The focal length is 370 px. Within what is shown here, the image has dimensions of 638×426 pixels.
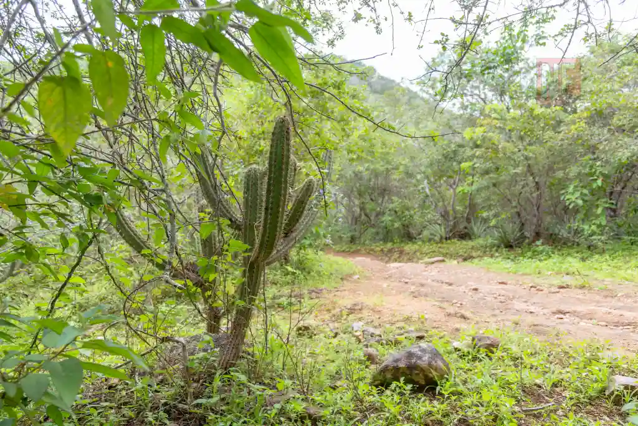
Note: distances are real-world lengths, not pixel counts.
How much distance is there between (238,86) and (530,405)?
5.41 m

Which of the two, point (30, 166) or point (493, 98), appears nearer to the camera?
point (30, 166)

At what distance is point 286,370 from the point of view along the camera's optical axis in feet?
8.58

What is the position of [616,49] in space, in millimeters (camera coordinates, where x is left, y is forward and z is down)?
(-6465, 8133, -3547)

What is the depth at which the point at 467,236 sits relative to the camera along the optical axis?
1249cm

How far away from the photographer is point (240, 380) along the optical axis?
229 cm

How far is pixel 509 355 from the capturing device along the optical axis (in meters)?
3.03

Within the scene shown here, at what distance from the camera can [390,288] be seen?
6477 mm

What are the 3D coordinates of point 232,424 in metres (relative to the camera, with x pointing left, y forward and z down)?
(0.43, 1.88, 1.06)

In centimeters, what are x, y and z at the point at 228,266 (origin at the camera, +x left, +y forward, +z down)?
(52, 214, 31)

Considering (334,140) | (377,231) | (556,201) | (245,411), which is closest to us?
(245,411)

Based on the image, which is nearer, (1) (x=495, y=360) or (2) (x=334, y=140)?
(1) (x=495, y=360)

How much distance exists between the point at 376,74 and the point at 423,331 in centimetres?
480

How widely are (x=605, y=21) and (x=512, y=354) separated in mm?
2418

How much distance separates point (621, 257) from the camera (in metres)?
7.12

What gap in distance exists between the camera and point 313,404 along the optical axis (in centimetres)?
221

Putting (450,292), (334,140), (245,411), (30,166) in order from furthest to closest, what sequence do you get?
1. (450,292)
2. (334,140)
3. (245,411)
4. (30,166)

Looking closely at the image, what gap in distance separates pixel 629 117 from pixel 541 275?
388 cm

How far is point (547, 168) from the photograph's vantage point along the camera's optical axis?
894cm

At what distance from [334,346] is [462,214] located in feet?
35.7

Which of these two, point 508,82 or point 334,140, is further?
point 508,82

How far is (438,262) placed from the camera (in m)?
9.46

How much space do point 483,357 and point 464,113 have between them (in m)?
10.4
